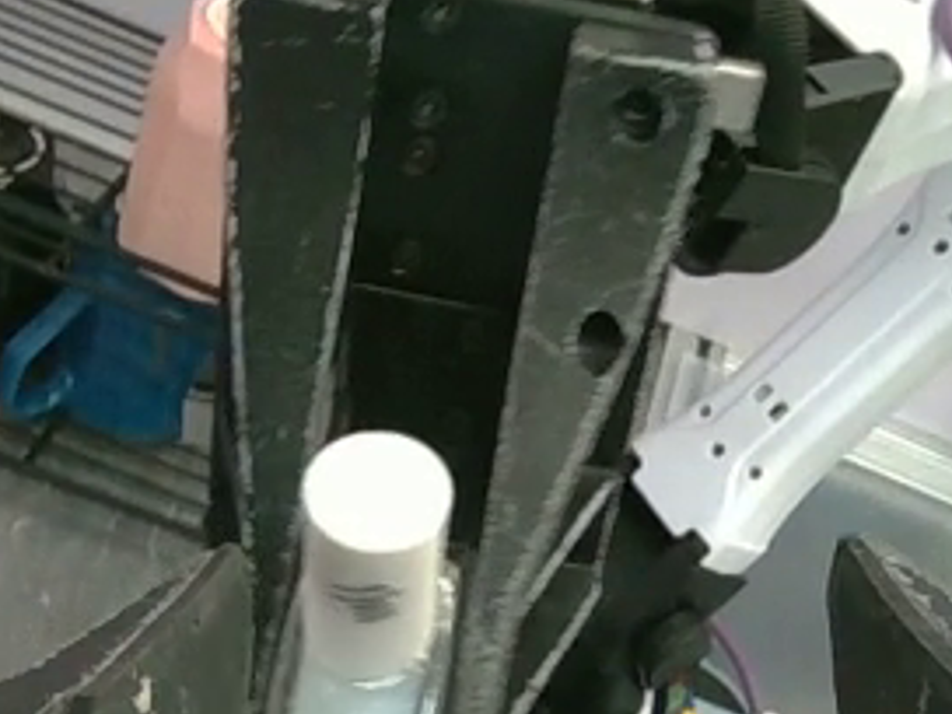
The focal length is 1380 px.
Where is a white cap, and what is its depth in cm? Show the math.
Position in the image: (376, 488)
Endpoints: (306, 556), (442, 556)
Span in the image = 442 - 306 = 136 px
Real span ≈ 1.5 cm
Distance = focal length * real span / span in the image = 1380 * 1.5 / 136 = 15.2 cm
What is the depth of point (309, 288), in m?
0.194
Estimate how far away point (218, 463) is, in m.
0.205
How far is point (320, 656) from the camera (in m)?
0.166
